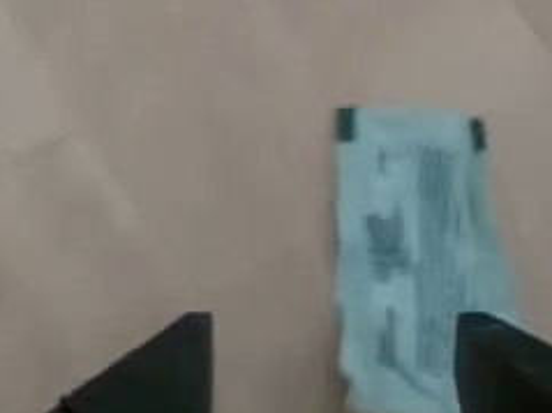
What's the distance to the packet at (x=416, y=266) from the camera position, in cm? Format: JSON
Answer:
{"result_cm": 13.7}
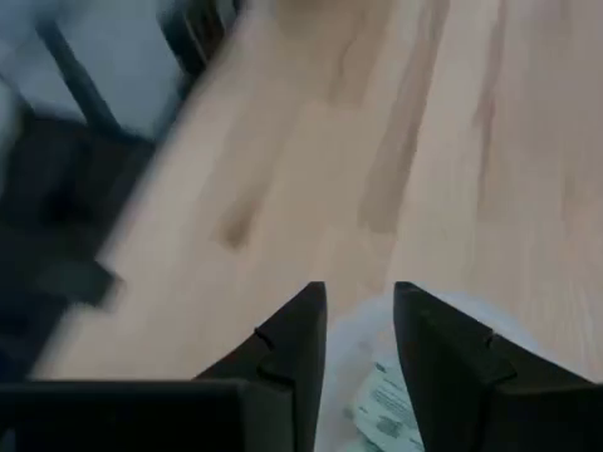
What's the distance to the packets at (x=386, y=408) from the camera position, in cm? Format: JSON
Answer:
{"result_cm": 19.7}
